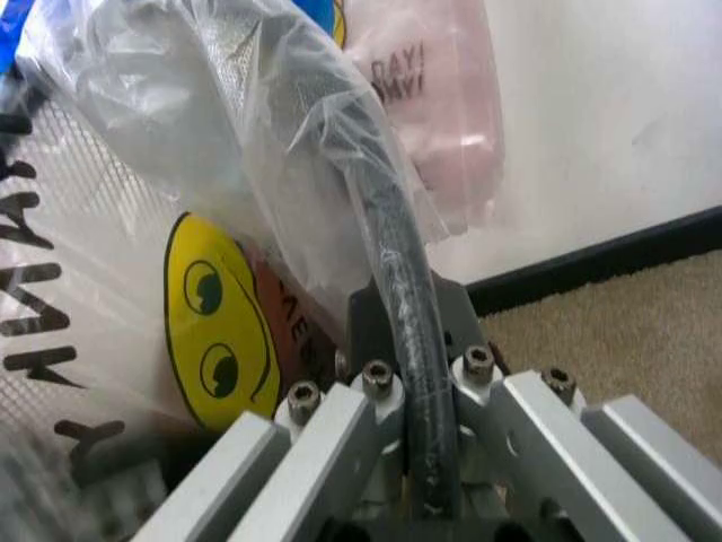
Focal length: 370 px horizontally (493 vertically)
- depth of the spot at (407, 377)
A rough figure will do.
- 9 cm.
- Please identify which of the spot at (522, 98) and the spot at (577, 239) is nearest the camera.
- The spot at (522, 98).
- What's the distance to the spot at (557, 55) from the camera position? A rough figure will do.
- 36 cm.
